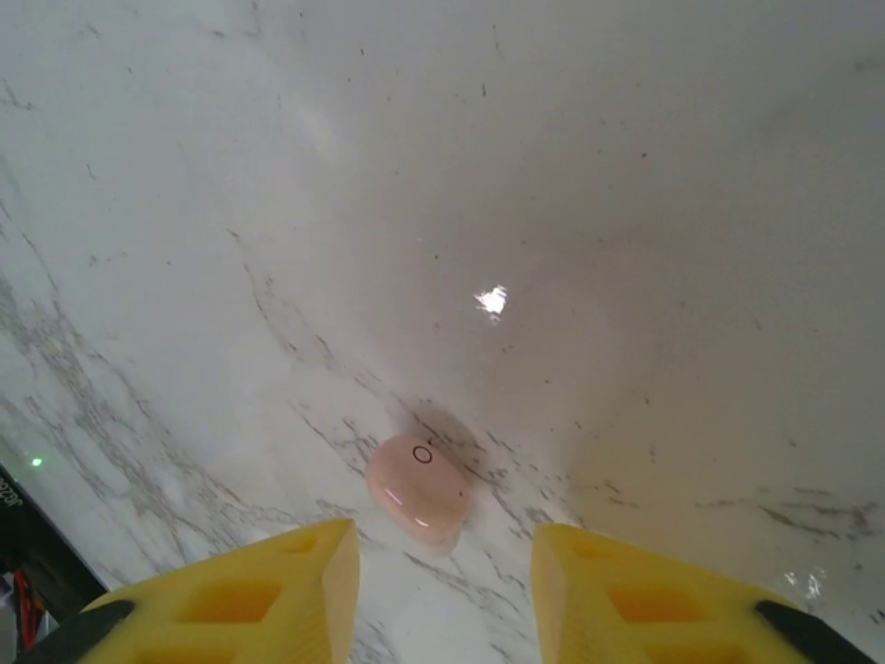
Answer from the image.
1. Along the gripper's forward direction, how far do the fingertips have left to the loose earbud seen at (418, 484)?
Around 1.1 centimeters forward.
